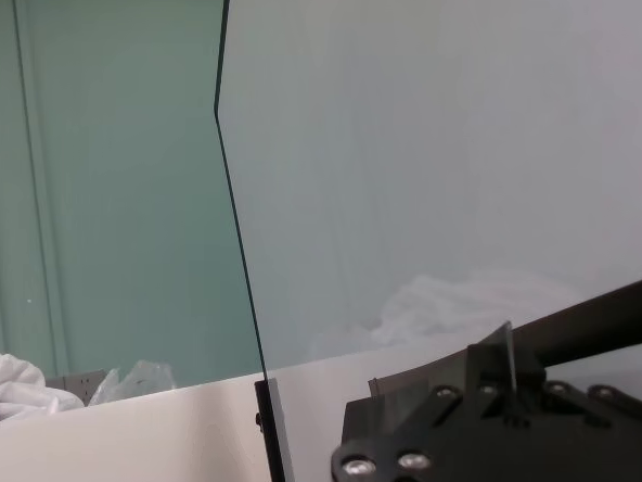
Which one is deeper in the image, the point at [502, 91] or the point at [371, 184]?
The point at [371, 184].
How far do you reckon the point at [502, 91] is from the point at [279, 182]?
37.4cm.
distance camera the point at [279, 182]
58.0cm.
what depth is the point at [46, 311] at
143.4cm.
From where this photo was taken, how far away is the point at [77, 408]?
103.6cm.
